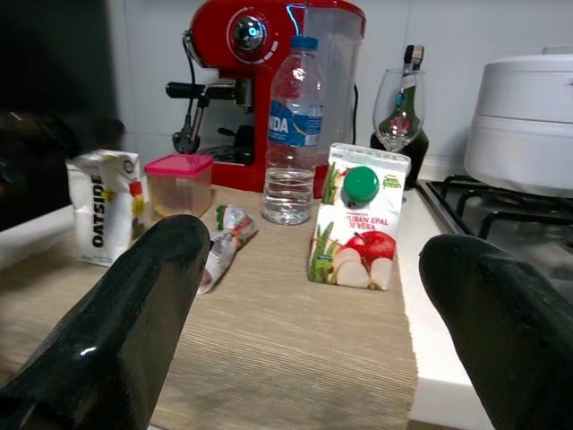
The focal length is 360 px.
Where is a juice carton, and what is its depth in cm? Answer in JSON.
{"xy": [356, 219], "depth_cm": 29.5}
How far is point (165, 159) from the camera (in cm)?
45.0
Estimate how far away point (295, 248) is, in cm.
37.5
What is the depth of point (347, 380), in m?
0.22
